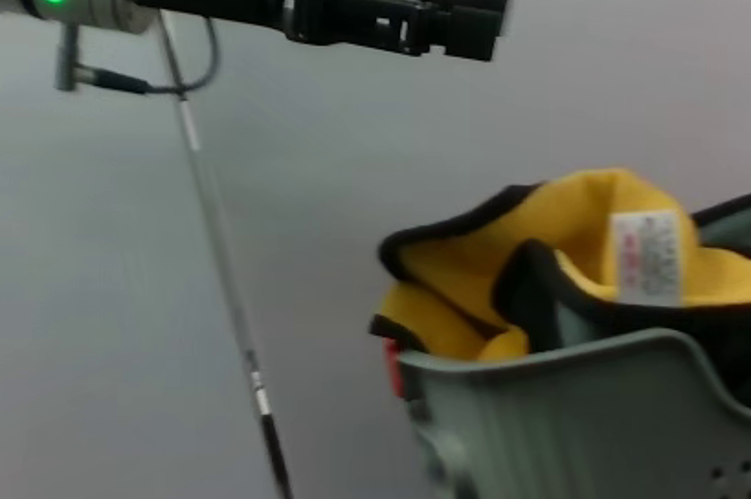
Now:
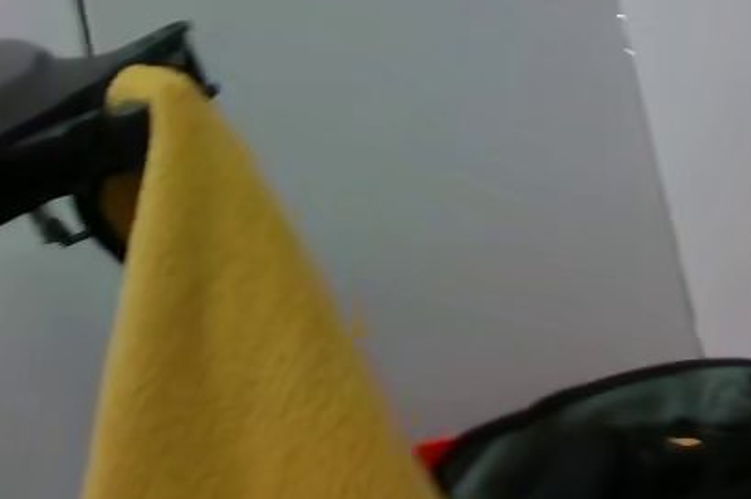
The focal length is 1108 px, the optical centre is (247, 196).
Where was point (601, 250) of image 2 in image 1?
[710, 65]
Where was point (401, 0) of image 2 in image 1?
out of view
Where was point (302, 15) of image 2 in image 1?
out of view
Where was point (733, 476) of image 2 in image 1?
out of view
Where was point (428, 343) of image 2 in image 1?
[519, 180]
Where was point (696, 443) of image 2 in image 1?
out of view
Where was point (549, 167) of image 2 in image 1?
out of view
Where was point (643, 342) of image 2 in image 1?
out of view
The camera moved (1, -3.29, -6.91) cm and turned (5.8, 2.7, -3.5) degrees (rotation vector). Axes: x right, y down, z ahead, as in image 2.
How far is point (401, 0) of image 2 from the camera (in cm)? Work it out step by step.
Match in image 1: out of view, so can't triangulate
Depth by eye ≈ 82.5 cm
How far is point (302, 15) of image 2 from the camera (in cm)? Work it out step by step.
Match in image 1: out of view, so can't triangulate
Depth by eye ≈ 81.2 cm
